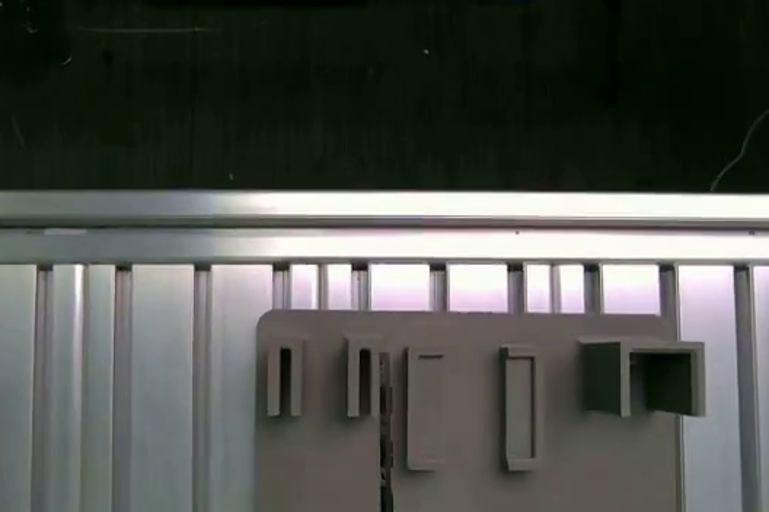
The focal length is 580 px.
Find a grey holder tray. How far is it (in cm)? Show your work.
Location: (538, 429)
Edges: (257, 471), (678, 477)
Size in pixels = sqrt((678 - 257)**2 + (477 - 471)**2) = 421 px
True size ~ 20.9 cm
Depth = focal length * true size / size in pixels = 580 * 20.9 / 421 = 28.8 cm
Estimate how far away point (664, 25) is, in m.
1.18
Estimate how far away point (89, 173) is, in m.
1.11
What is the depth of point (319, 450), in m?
0.28
